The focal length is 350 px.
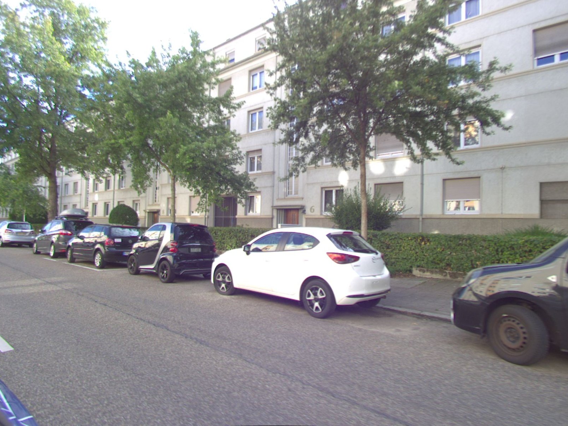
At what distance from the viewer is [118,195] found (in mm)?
39849

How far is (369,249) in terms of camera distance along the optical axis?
19.8 ft

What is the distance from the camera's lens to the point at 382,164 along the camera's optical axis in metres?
19.3

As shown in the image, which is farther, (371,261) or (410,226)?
(410,226)

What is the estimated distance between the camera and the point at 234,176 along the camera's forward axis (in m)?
18.6

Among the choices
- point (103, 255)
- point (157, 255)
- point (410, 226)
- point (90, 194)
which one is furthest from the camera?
point (90, 194)

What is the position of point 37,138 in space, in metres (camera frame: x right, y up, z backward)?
(-19.32, 5.69, -27.38)

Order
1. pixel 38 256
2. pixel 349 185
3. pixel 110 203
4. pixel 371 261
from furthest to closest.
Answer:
pixel 110 203, pixel 349 185, pixel 38 256, pixel 371 261

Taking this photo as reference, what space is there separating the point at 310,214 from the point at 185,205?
44.5ft

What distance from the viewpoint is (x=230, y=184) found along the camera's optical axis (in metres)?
18.8

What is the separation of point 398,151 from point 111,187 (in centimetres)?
3445

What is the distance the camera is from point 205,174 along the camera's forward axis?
19.4 metres

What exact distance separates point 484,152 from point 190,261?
1399 centimetres

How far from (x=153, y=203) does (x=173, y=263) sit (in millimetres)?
28835

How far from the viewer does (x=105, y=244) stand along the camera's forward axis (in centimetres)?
1110

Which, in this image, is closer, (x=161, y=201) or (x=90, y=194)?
(x=161, y=201)

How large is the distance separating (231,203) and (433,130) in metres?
21.9

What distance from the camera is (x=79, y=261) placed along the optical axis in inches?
541

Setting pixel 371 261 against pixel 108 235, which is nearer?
pixel 371 261

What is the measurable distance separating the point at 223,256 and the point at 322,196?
15.0 m

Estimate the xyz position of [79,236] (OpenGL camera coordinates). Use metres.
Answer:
(-7.25, -0.82, -12.42)

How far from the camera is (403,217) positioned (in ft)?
60.2

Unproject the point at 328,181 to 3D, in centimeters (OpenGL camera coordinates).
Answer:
(268, 184, -2147)
